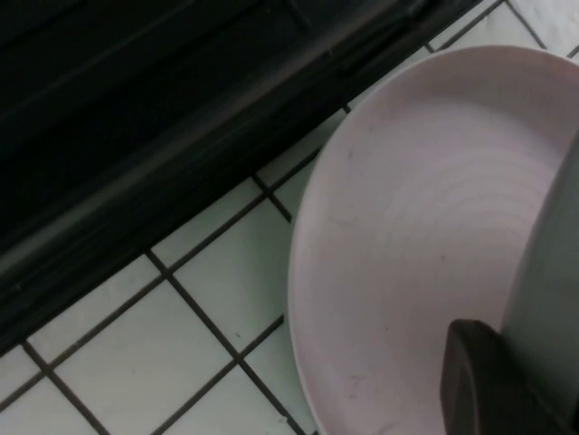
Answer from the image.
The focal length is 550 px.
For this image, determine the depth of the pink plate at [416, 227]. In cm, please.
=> 28.9 cm.
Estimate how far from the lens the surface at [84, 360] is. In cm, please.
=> 25.3 cm.
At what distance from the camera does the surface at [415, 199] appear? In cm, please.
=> 29.1 cm.
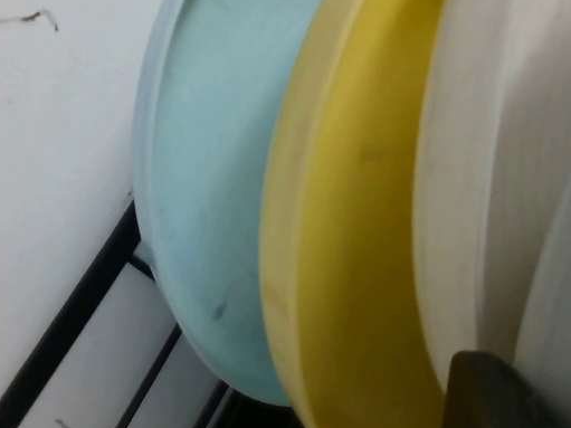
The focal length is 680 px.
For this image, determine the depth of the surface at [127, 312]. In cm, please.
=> 29.0 cm.
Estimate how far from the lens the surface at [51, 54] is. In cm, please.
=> 22.1 cm.
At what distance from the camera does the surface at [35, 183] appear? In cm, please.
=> 23.0 cm.
